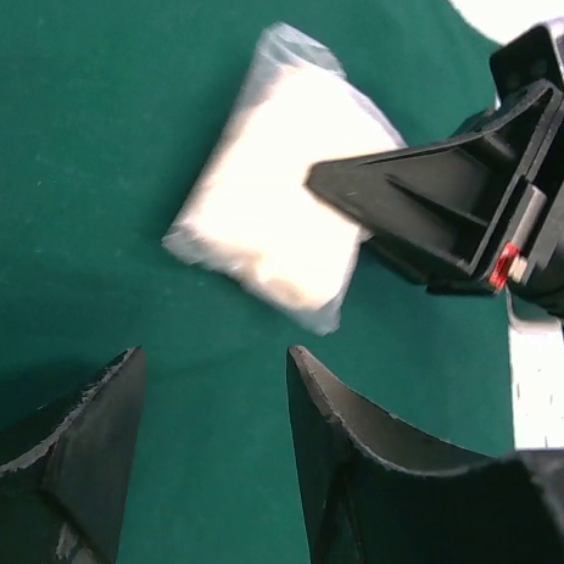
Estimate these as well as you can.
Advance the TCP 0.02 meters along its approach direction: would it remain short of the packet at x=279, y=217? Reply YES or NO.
YES
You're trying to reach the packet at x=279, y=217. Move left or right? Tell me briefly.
My answer: right.
